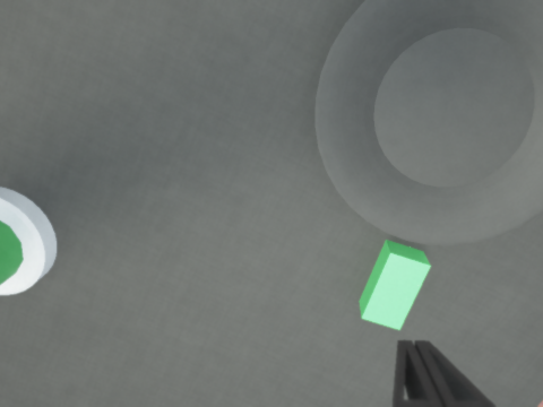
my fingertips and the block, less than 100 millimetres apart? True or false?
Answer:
false
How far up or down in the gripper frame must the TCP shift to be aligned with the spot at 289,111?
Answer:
21 millimetres up
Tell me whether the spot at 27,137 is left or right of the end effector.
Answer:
left
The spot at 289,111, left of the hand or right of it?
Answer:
left
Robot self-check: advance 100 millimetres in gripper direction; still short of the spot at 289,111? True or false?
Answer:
true
